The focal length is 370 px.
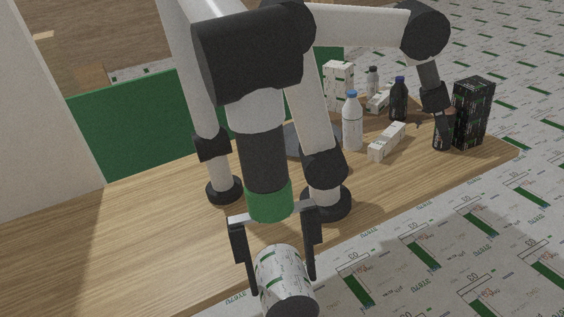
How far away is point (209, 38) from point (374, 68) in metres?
1.144

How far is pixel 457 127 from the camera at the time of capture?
108.2 centimetres

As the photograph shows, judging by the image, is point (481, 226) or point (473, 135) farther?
point (481, 226)

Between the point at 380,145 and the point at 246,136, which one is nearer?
the point at 246,136

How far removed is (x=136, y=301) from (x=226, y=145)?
16.32 inches

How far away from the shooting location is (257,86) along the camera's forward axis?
34.4 centimetres

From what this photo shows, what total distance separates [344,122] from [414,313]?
0.825 metres

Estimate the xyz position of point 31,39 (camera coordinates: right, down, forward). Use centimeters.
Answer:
(-64.6, -30.5, 94.5)

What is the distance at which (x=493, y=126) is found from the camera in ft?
7.755

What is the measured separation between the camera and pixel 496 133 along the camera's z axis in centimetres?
229.3

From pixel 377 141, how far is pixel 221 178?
1.573 feet

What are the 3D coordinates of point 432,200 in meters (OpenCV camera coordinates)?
(0.775, 0.218, 1.888)

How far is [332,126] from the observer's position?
1274mm

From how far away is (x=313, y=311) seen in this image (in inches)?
18.88

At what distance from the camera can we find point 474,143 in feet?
3.612

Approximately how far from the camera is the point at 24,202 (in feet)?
3.572

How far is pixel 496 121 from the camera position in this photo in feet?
7.874

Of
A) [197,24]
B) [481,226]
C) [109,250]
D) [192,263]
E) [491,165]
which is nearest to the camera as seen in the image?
[197,24]

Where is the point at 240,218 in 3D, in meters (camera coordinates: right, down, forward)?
(-0.051, 0.074, 0.452)

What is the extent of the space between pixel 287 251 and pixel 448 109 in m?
0.740

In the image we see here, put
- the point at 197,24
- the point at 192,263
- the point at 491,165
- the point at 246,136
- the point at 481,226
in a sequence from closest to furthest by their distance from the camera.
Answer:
the point at 197,24, the point at 246,136, the point at 192,263, the point at 491,165, the point at 481,226

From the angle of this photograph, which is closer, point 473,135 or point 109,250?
point 109,250

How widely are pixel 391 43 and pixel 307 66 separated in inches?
7.91
